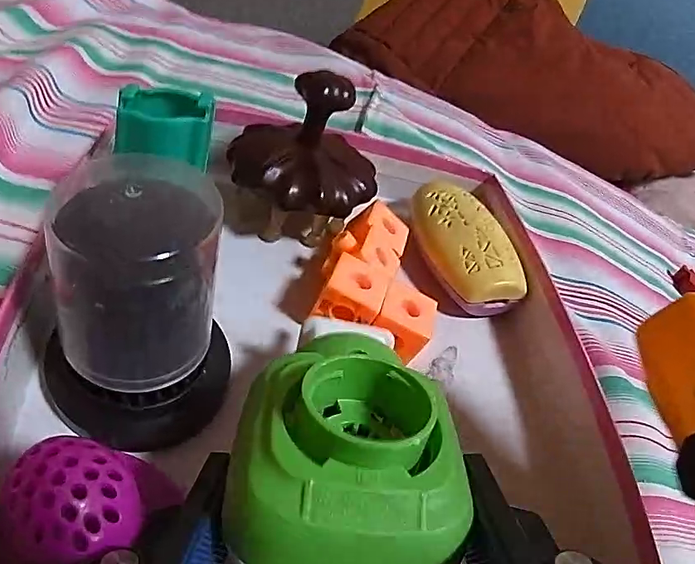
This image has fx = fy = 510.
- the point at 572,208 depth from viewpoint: 14.0 inches
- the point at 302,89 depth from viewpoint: 7.2 inches
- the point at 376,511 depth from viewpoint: 3.3 inches
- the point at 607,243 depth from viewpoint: 13.4 inches
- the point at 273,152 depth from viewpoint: 7.6 inches
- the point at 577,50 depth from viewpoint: 19.1 inches
